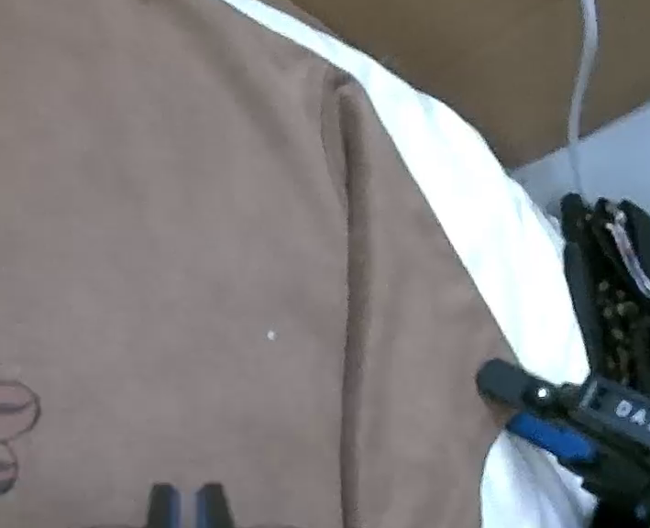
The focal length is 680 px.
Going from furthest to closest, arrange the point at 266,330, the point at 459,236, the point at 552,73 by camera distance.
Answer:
the point at 552,73, the point at 459,236, the point at 266,330

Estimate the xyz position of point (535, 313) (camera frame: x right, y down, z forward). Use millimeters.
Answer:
(131, 28, 409)

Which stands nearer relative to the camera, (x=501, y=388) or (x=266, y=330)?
(x=266, y=330)

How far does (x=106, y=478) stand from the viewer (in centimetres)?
15.6

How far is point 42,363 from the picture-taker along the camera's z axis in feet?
0.517

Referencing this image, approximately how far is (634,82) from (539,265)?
14.6 centimetres

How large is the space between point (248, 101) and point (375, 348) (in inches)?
4.37

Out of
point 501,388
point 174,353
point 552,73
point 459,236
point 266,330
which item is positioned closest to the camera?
point 174,353

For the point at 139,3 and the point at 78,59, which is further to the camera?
the point at 139,3

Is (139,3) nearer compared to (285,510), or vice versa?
(285,510)

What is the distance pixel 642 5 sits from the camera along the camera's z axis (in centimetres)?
37.0

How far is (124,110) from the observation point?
0.220m

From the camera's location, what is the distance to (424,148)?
379 mm

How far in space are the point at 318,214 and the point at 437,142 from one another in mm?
144

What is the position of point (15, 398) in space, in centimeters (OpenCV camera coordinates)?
(-7.2, 3.1, 14.8)

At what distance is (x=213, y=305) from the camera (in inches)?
8.32

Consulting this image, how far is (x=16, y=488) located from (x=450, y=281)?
0.793 feet

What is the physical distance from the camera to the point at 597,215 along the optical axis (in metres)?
0.480

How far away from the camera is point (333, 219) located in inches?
11.17

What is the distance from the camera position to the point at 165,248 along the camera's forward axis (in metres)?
0.207

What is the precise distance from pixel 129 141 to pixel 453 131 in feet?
0.803

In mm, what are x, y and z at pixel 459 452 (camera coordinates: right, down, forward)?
(60, 79, 283)

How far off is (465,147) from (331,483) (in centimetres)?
25.9
